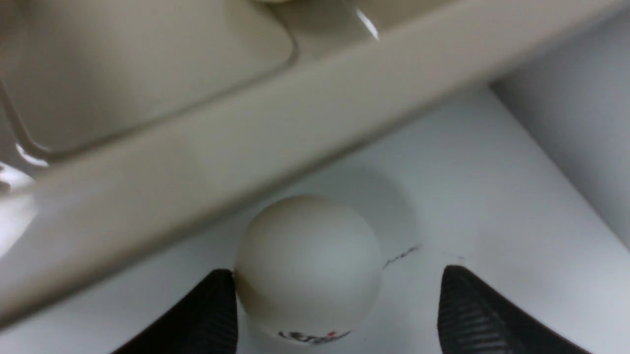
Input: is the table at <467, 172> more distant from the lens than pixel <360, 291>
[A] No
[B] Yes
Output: B
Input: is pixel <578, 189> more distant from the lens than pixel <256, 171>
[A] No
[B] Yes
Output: B
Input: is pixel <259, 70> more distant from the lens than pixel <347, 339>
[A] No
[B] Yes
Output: B
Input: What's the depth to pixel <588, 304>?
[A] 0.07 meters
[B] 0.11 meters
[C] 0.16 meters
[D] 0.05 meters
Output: C
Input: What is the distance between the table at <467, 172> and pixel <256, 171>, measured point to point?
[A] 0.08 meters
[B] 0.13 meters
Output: B
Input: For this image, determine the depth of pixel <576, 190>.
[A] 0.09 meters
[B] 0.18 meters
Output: B
